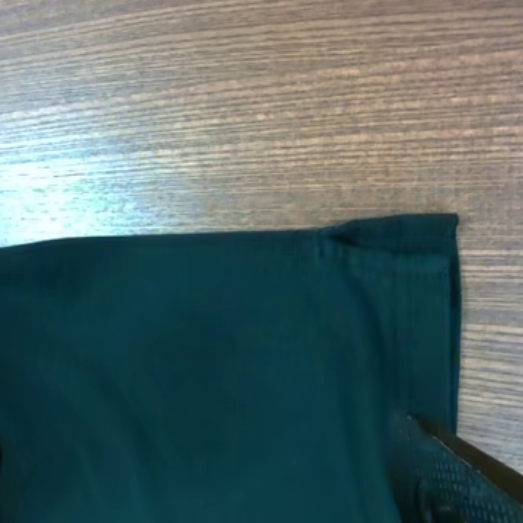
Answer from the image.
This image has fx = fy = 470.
Question: does the fabric located at (196, 368) fall within 300 millimeters of gripper tips
Return a boolean.
Answer: True

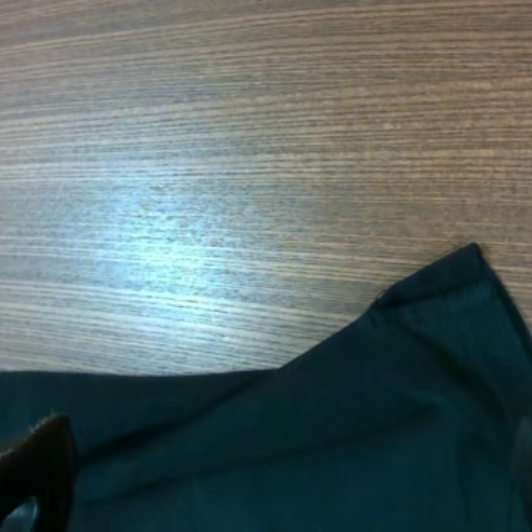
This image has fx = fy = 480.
Question: does the fabric located at (355, 441) fall within 70 millimeters of gripper tips
Return a boolean.
Answer: False

